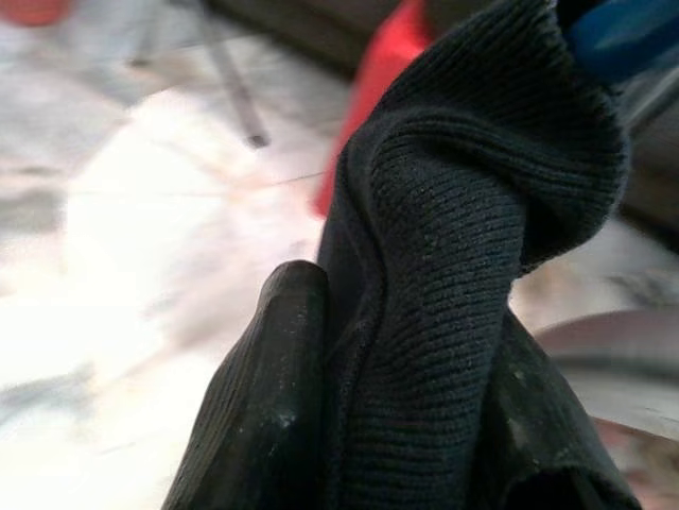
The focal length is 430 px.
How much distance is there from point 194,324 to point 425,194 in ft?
2.652

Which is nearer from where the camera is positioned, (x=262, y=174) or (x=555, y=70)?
(x=555, y=70)

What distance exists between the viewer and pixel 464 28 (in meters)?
0.063

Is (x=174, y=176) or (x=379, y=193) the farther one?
(x=174, y=176)

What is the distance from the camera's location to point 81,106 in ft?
3.231

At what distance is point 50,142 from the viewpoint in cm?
92.9

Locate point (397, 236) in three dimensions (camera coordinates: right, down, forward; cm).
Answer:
(0.8, -0.3, 6.3)

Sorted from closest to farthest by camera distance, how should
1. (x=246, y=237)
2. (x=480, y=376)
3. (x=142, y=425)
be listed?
1. (x=480, y=376)
2. (x=142, y=425)
3. (x=246, y=237)

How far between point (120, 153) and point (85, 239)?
21.7 cm

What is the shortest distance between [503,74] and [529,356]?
0.133 ft

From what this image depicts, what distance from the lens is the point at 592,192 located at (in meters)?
0.061

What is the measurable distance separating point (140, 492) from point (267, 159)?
2.278 feet

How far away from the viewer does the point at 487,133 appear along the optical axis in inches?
2.45

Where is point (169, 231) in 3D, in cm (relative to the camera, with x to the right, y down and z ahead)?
(-36.0, -4.6, 87.7)

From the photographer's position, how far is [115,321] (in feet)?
2.564

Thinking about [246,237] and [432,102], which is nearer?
[432,102]

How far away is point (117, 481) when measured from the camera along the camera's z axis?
66.4cm

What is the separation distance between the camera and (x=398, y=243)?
0.063m

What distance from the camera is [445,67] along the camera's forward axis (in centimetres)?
6.6

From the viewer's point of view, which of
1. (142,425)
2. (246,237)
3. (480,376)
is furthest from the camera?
(246,237)

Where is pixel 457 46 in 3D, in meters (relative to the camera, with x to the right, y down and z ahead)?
(0.017, -0.031, 0.064)

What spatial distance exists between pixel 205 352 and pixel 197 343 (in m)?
0.021

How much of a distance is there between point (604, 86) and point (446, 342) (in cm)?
4.0
